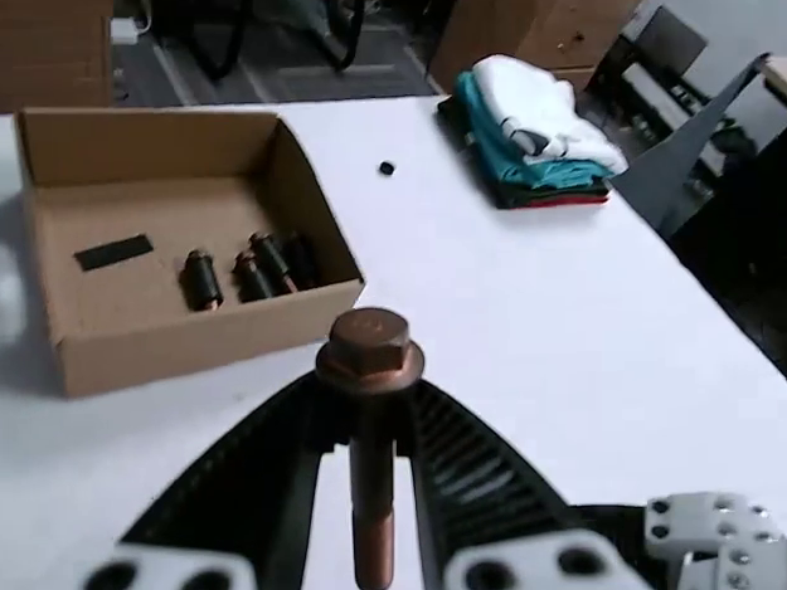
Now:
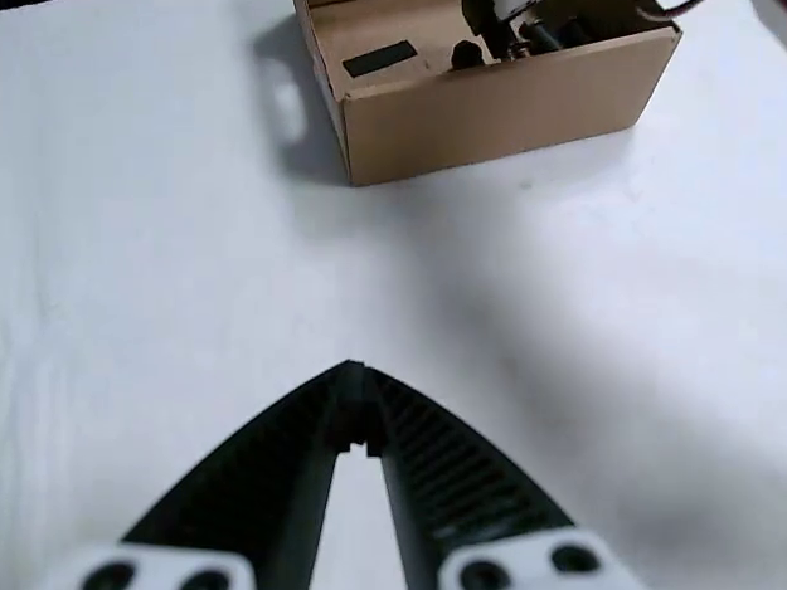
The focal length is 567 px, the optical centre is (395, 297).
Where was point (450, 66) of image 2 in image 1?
[182, 268]
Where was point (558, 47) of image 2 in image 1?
[279, 265]
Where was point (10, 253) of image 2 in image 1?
out of view
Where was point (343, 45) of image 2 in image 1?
[76, 235]
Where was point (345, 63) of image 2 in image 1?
[77, 255]
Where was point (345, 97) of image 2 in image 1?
[62, 341]
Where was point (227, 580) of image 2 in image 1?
on the gripper
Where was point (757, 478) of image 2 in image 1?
out of view
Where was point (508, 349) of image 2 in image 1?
hidden
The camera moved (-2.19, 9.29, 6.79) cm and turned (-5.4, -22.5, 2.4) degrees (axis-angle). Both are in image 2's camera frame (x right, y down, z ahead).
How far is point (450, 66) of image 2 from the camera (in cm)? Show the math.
Same point in image 1: (182, 268)
Lens distortion: small
With the camera's turn undone = (182, 268) rotated by (5.4, 22.5, -2.4) degrees = (411, 221)
Parallax in y = 221 - 66 = 155 px
Pixels from centre = 221 - 297 = -76 px
Depth = (focal length * move down - pixels from centre * move ahead) / parallax = (567 * 9.29 - (-76) * 6.79) / 155 = (5267.43 - (-516.04)) / 155 = 5783.47 / 155 = 37.3 cm
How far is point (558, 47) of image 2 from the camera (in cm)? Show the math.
Same point in image 1: (279, 265)
Lens distortion: small
With the camera's turn undone = (279, 265) rotated by (5.4, 22.5, -2.4) degrees = (502, 211)
Parallax in y = 211 - 47 = 164 px
Pixels from centre = 211 - 297 = -86 px
Depth = (focal length * move down - pixels from centre * move ahead) / parallax = (567 * 9.29 - (-86) * 6.79) / 164 = (5267.43 - (-583.94)) / 164 = 5851.37 / 164 = 35.7 cm
